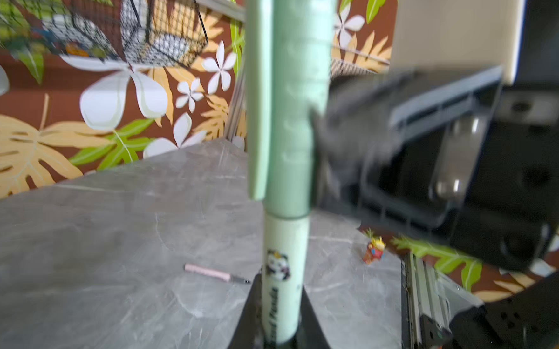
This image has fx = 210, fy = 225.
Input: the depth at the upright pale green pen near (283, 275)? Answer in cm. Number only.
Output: 5.8
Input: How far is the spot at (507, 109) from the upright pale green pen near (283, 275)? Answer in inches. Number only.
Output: 4.2
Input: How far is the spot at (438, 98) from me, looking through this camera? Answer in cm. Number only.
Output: 6.3
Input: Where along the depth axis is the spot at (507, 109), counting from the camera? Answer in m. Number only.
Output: 0.086
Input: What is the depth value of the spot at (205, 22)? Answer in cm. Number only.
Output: 51.8
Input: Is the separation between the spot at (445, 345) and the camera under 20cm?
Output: no
